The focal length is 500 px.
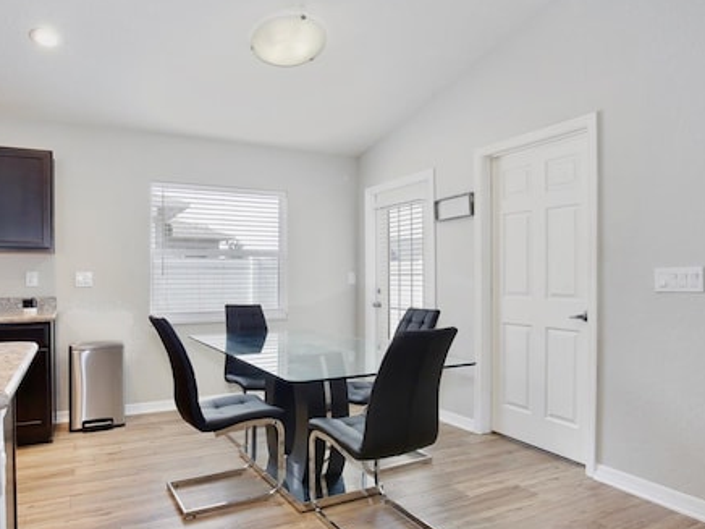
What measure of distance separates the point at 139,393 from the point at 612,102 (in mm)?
3891

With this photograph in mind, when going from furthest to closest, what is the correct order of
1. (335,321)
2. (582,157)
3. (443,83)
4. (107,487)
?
(335,321)
(443,83)
(582,157)
(107,487)

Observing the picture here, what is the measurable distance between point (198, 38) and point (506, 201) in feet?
7.69

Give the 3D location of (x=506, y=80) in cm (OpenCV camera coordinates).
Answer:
(104, -126, 360)

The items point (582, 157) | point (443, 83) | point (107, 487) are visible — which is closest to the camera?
point (107, 487)

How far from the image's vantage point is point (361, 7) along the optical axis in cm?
308

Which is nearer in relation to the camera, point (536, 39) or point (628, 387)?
point (628, 387)

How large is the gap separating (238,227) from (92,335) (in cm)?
154

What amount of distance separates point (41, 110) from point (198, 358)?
2.31 metres

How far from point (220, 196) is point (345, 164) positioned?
135 cm

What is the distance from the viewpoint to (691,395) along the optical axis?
2640mm

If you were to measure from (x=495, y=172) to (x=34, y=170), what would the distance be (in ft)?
10.9

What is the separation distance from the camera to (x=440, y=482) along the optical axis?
285 centimetres

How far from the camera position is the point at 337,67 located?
11.9 feet

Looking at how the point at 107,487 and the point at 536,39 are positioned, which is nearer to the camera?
the point at 107,487

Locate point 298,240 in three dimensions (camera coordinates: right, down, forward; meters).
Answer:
(-0.53, -0.23, 4.84)

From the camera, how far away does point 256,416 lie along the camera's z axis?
248 centimetres

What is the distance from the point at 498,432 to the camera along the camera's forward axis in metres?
3.75

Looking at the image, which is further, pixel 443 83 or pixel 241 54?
pixel 443 83

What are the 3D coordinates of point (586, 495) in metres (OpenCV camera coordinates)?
(1.21, 1.21, 2.77)

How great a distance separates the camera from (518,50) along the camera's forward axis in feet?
11.6

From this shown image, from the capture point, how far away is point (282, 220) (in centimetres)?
478

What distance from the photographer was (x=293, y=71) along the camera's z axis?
362cm
